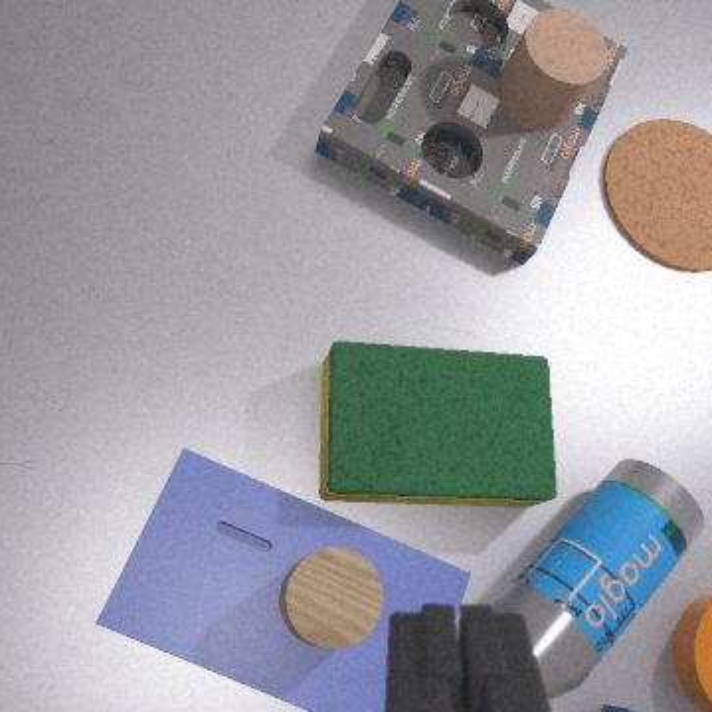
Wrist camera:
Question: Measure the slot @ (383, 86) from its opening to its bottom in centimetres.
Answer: 1.5 cm

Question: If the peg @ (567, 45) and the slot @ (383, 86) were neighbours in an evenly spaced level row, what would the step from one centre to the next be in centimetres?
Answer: 8.6 cm

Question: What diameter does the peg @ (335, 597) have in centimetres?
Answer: 4.0 cm

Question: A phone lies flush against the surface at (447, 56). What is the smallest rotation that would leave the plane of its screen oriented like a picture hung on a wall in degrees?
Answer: 90°

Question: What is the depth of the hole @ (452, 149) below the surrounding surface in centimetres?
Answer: 2.0 cm

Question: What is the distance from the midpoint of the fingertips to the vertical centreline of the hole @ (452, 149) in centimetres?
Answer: 24.8 cm

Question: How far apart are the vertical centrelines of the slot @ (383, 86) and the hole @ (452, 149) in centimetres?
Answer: 4.9 cm

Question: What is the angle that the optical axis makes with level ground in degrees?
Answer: 69°

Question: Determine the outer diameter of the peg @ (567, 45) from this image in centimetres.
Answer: 4.5 cm

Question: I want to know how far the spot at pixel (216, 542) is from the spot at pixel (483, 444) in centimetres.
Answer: 12.5 cm

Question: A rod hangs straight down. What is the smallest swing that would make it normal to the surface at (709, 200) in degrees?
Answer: 0°

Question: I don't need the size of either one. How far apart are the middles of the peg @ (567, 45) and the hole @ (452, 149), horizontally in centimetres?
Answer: 6.4 cm

